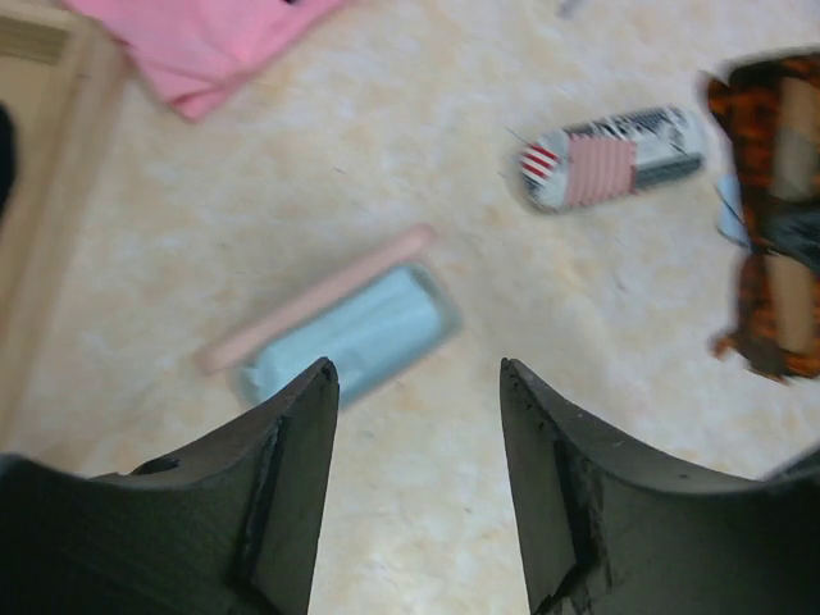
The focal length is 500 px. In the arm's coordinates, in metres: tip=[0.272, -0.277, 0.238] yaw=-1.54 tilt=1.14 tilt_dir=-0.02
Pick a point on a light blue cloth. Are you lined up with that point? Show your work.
Light blue cloth: at (382, 327)
Spot straight below the gripper: (392, 414)
Gap right in the image ≈ -0.008 m
Gap up in the image ≈ 0.061 m
Image right, in the arm's axes = (cos(yaw), sin(yaw)) = (cos(-1.54), sin(-1.54)) = (0.031, -1.000)
Image up, in the arm's axes = (-sin(yaw), cos(yaw)) = (1.000, 0.031)
Move = gap right × image right + gap up × image up = -0.008 × (0.031, -1.000) + 0.061 × (1.000, 0.031) = (0.061, 0.010) m
Target = tip + move = (0.272, -0.277) + (0.061, 0.010) = (0.333, -0.267) m
Distance to move = √(0.061² + 0.010²) = 0.062 m
Lined up (within 0.02 m)? 0.062 ≥ 0.02, so no
